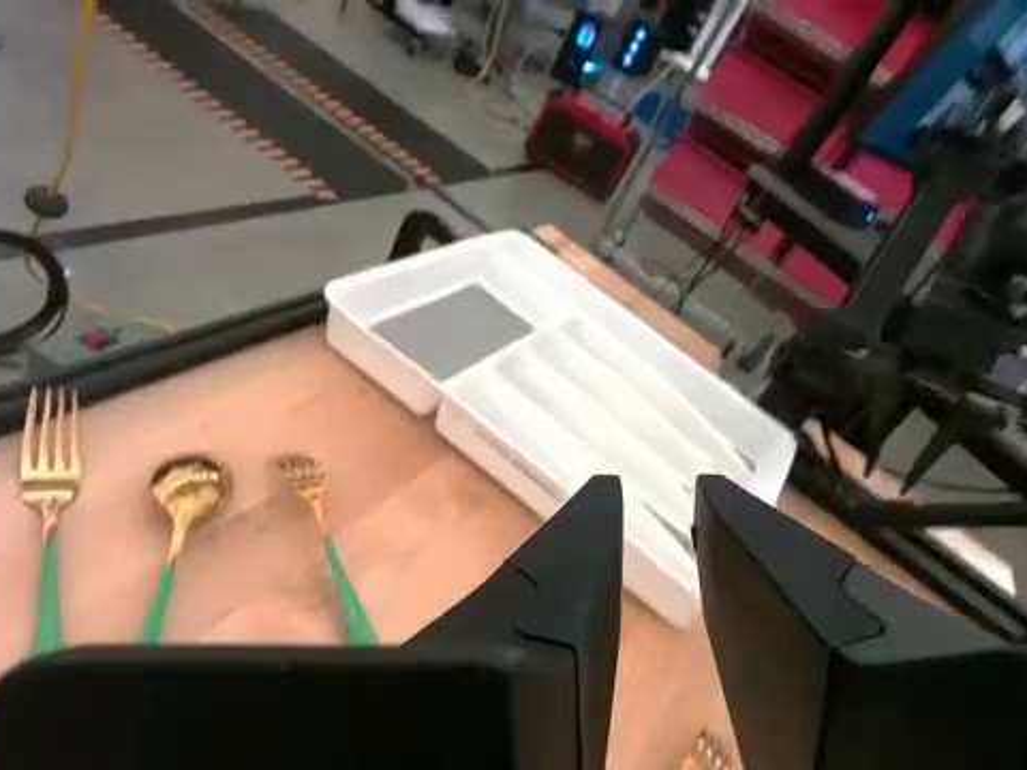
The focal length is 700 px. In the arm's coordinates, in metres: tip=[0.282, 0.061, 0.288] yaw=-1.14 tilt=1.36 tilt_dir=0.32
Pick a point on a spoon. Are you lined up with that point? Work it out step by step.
Spoon: at (182, 490)
Where the gripper would land, going straight down: below the image
Error right in the image: about -0.131 m
Error up in the image: about 0.220 m
Image right, in the arm's axes = (cos(yaw), sin(yaw)) = (cos(-1.14), sin(-1.14)) = (0.418, -0.909)
Image up, in the arm's axes = (-sin(yaw), cos(yaw)) = (0.909, 0.418)
Move = error right * image right + error up * image up = -0.131 * (0.418, -0.909) + 0.220 * (0.909, 0.418) = (0.145, 0.211) m
Target = tip + move = (0.282, 0.061) + (0.145, 0.211) = (0.427, 0.272) m
Length of the move = sqrt(0.145^2 + 0.211^2) = 0.256 m
Lined up (within 0.02 m)? 0.256 >= 0.02, so no
